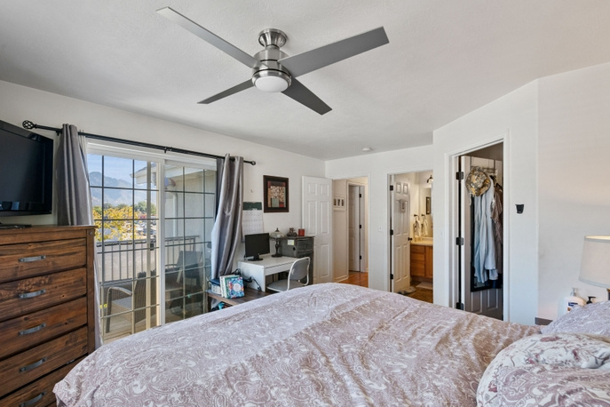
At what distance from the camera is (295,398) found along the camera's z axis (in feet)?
2.88

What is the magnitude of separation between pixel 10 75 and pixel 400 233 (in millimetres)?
5114

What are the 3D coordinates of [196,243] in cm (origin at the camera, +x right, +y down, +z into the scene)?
(-144, 54, 341)

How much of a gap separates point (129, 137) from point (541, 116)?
3.66 meters

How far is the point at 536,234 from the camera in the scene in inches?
86.9

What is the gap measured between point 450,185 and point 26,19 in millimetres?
3805

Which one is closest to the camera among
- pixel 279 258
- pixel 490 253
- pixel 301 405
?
pixel 301 405

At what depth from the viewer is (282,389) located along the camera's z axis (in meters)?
0.92

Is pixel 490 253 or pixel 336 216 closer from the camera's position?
pixel 490 253

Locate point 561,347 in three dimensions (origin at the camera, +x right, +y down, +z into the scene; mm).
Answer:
(771, 440, 865)

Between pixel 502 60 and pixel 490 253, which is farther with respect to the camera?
pixel 490 253

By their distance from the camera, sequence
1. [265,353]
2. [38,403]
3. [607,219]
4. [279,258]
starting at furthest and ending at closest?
[279,258] → [607,219] → [38,403] → [265,353]

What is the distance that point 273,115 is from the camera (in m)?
2.87

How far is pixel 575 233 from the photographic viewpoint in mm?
2064

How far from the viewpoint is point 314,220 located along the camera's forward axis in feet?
16.4

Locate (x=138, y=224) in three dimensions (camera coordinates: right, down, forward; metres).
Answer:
(-1.85, 0.23, 2.81)

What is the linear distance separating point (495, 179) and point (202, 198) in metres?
3.71

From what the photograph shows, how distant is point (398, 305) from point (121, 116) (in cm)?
307

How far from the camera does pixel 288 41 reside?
1630 mm

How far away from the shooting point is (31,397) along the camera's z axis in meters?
1.54

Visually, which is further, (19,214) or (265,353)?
(19,214)

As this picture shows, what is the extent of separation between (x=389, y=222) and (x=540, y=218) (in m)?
2.49

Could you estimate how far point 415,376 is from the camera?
102 cm
